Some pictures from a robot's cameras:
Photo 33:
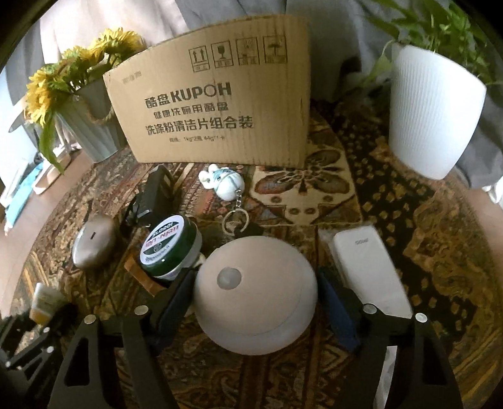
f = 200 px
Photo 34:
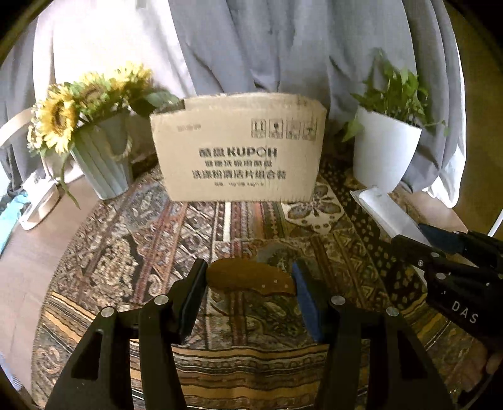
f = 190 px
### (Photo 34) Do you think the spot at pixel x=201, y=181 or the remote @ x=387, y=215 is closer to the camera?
The remote @ x=387, y=215.

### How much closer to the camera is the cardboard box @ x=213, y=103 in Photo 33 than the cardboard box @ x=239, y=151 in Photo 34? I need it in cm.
8.4 cm.

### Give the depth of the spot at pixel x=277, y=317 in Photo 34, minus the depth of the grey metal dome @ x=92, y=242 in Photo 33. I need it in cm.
3.9 cm.

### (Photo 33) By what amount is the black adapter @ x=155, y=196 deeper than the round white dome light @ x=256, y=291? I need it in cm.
Approx. 6.9 cm.

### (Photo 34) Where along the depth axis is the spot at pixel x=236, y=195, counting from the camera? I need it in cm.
Approx. 29.2 cm.

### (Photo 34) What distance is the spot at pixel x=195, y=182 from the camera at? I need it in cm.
Approx. 27.6 cm.

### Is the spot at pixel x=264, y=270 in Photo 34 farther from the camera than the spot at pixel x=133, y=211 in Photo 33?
No.

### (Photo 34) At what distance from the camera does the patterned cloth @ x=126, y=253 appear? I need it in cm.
Approx. 22.5 cm.

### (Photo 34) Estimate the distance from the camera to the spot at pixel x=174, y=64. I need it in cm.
Approx. 32.5 cm.

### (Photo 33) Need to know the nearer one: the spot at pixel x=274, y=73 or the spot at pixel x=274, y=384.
The spot at pixel x=274, y=384.

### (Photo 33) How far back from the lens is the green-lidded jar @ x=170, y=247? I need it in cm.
Approx. 11.1 cm.

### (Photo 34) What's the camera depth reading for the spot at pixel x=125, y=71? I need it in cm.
Approx. 22.1 cm.

